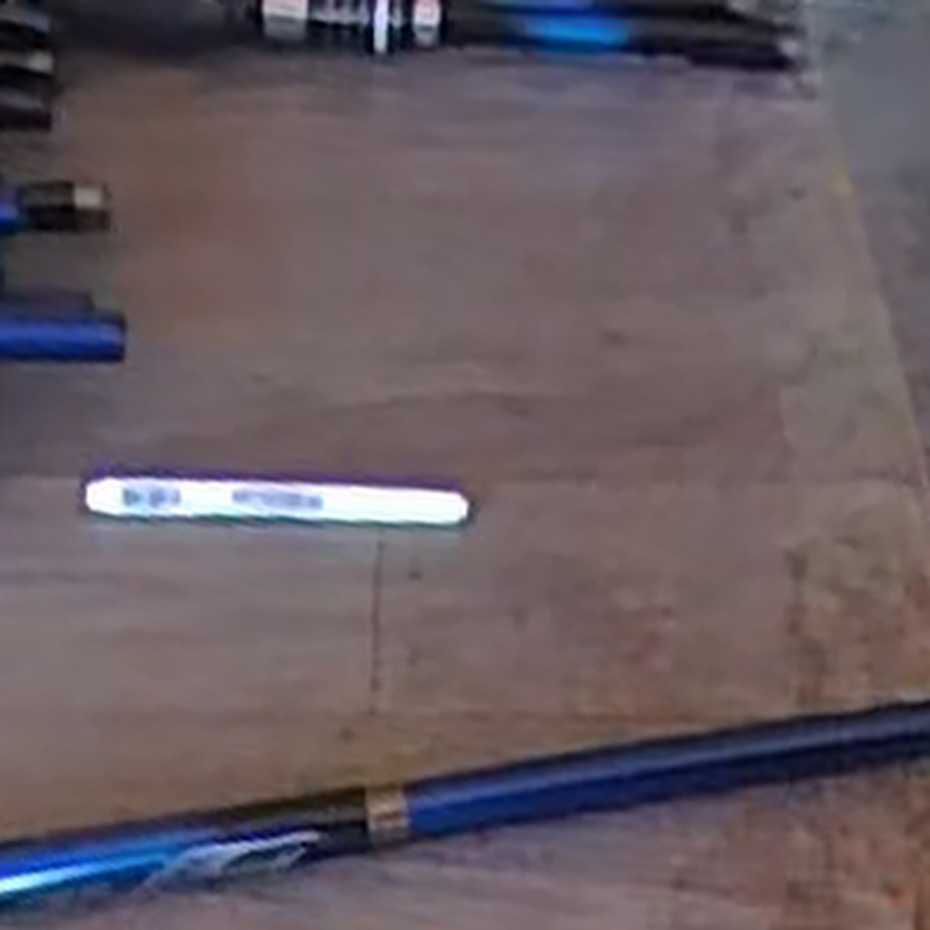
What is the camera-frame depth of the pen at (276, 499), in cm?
74.9
